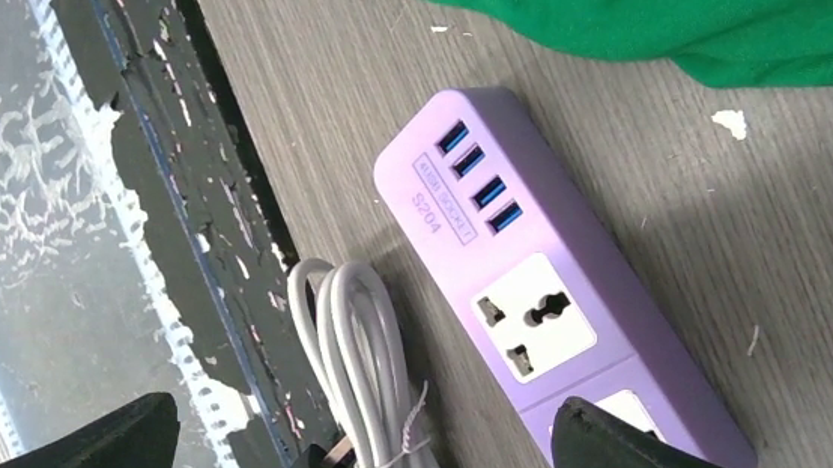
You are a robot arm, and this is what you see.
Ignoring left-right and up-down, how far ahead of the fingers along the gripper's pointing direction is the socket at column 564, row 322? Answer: approximately 2 inches
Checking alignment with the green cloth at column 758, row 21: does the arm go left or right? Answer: right
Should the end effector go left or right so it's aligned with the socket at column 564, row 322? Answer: right
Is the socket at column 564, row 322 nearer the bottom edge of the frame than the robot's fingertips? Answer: no
